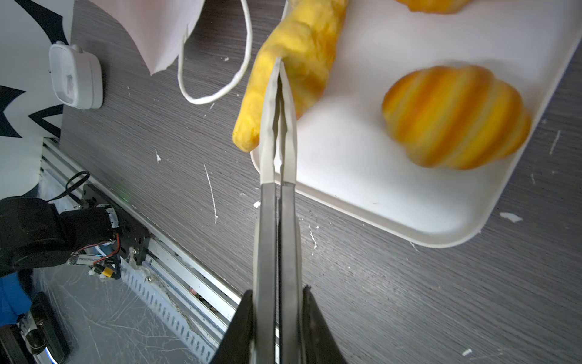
Operator: Does moving the gripper forward 30 centimeters result in the fingertips passing the white tray located at [377, 189]? Yes or no?
Robot: Yes.
Operator: Lateral alignment with the white tray located at [377, 189]: which direction should the gripper move?
Robot: Right.
Operator: Looking at the ridged roll, would the white tray located at [377, 189] have to come closer to the camera or go farther from it to end up there?
Robot: Closer.
Operator: To get the ridged roll onto the white tray located at [377, 189], is the required image direction down or up?
Robot: Down.
Operator: Looking at the image, are the gripper's fingertips to the left or to the right of the ridged roll?
Robot: Left.
